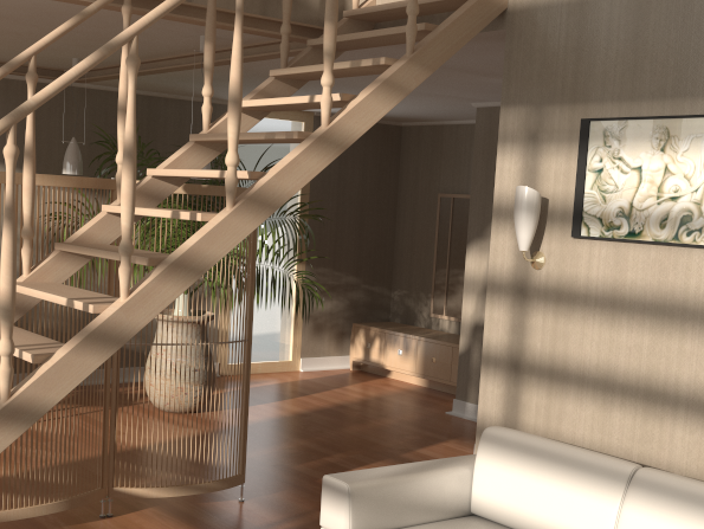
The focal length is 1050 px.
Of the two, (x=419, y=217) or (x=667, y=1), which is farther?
(x=419, y=217)

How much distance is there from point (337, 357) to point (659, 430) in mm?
6170

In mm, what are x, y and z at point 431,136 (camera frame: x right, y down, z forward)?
(749, -1206, 10025)

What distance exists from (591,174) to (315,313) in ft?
18.9

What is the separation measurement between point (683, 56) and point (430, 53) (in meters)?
1.03

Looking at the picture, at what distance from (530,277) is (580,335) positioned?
368 millimetres

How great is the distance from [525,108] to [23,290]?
7.43ft

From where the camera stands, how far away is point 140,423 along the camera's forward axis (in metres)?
7.19

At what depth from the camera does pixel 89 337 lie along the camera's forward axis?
3608 mm

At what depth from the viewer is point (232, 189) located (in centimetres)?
393

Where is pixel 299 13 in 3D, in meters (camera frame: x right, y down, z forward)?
(-0.26, -1.25, 5.33)

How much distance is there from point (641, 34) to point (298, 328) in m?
6.04

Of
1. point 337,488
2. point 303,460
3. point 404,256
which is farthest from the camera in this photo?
point 404,256

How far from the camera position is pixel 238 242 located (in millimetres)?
3953

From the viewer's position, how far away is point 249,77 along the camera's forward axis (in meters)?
7.19

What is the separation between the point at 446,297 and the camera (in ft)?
32.2

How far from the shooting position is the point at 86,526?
4.91 meters

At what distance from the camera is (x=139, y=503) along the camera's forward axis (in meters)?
5.32

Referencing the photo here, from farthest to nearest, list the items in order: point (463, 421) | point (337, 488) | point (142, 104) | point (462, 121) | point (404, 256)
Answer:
point (404, 256) > point (462, 121) > point (142, 104) > point (463, 421) > point (337, 488)

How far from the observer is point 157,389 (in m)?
7.47

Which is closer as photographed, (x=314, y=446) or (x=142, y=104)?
(x=314, y=446)

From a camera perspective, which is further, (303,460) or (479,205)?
(479,205)

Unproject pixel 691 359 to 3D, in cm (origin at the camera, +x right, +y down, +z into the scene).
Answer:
(128, 36, 396)
